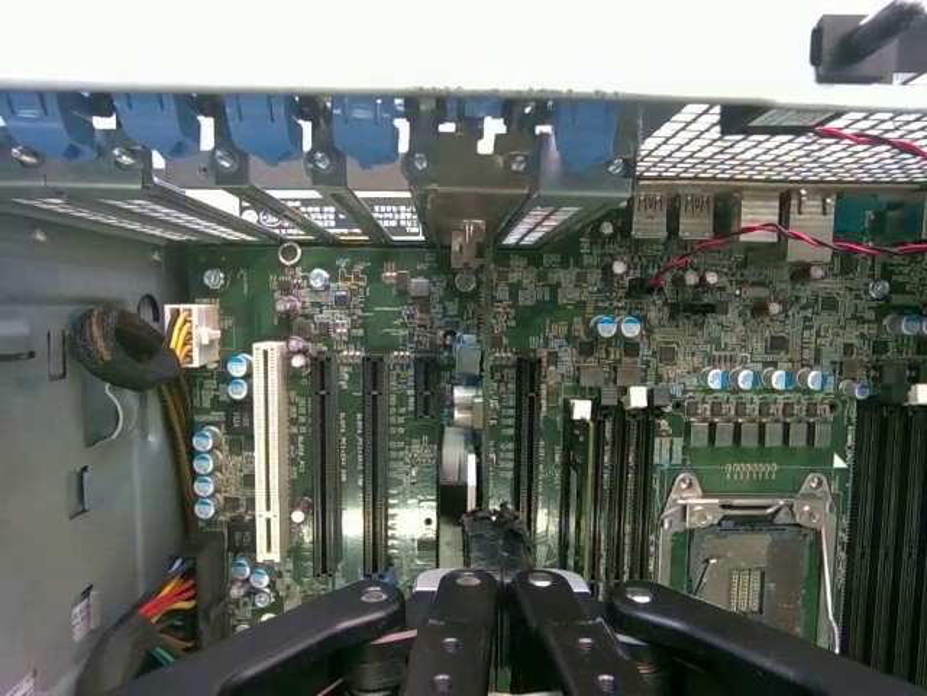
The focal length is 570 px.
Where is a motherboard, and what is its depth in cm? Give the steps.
Pixel: (658, 416)
Edge pixels: (196, 415), (854, 436)
Size in the image = √((854 − 196)² + (436 − 415)²) = 658 px
Real size ≈ 27.2 cm
Distance from the camera = focal length × real size ÷ size in the image = 570 × 27.2 ÷ 658 = 23.6 cm
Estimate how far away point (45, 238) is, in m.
0.16
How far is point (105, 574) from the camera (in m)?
0.19
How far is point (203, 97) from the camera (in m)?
0.11
